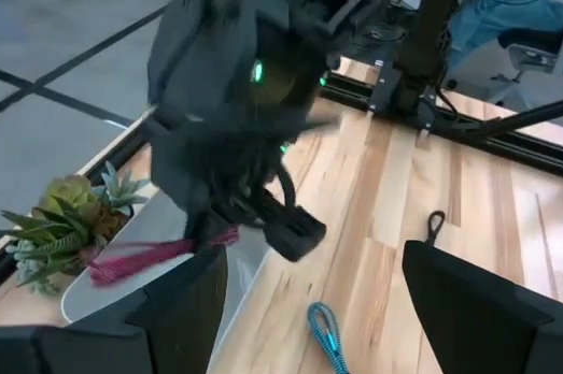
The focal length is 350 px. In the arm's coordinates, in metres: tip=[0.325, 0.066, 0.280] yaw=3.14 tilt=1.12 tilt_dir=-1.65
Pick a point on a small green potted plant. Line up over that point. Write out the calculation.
Small green potted plant: at (82, 213)
Spot straight below the gripper: below the picture
Offset right in the picture ≈ -0.171 m
Offset up in the picture ≈ 0.150 m
Picture right, in the arm's axes = (cos(yaw), sin(yaw)) = (cos(3.14), sin(3.14)) = (-1.000, 0.002)
Picture up, in the arm's axes = (-sin(yaw), cos(yaw)) = (-0.002, -1.000)
Move = offset right · picture right + offset up · picture up = -0.171 · (-1.000, 0.002) + 0.150 · (-0.002, -1.000) = (0.171, -0.150) m
Target = tip + move = (0.325, 0.066) + (0.171, -0.150) = (0.496, -0.084) m
Length of the move = √(0.171² + (-0.150)²) = 0.227 m
Lined up before the move (within 0.02 m)? 0.227 ≥ 0.02, so no
